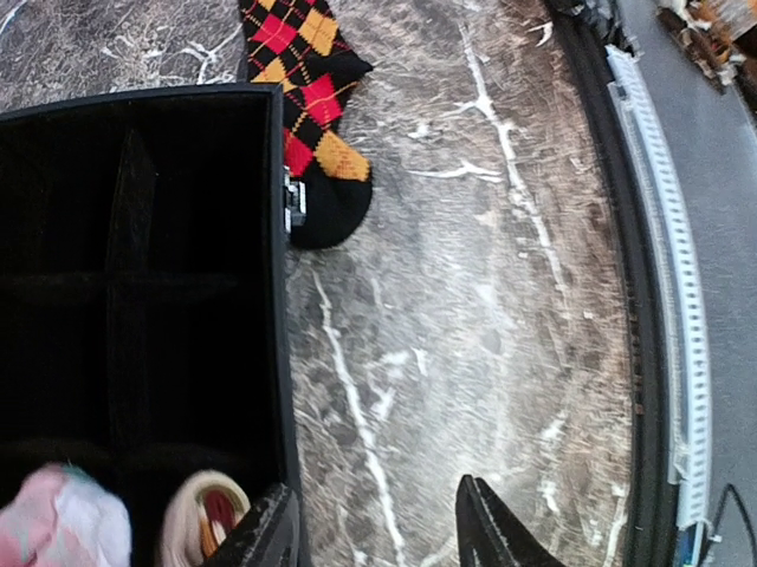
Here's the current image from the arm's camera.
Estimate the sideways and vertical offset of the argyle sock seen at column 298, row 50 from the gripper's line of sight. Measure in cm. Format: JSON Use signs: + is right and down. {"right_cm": -5.6, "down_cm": -13.9}
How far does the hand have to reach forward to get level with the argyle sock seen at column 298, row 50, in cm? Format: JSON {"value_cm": 24.8}
